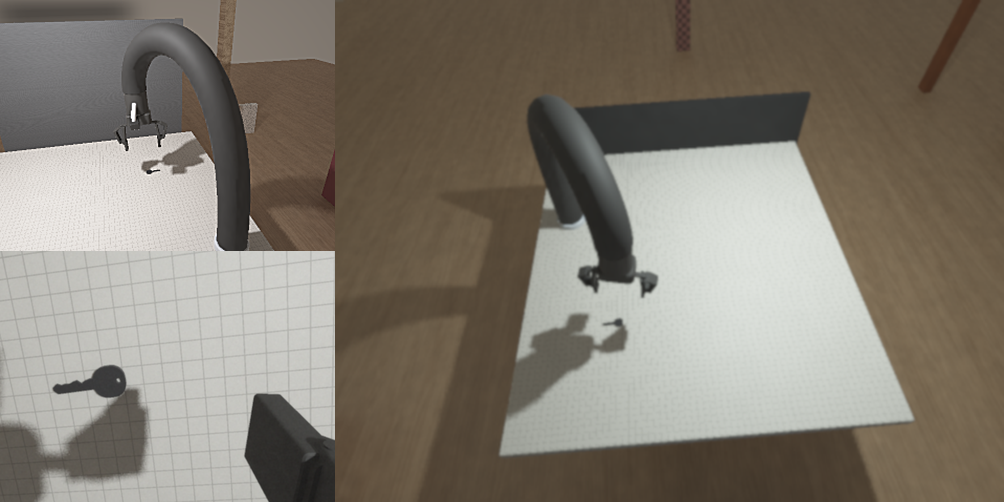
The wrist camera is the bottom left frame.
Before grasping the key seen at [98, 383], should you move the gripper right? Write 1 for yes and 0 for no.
0
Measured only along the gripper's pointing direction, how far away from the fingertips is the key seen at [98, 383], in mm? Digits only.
118
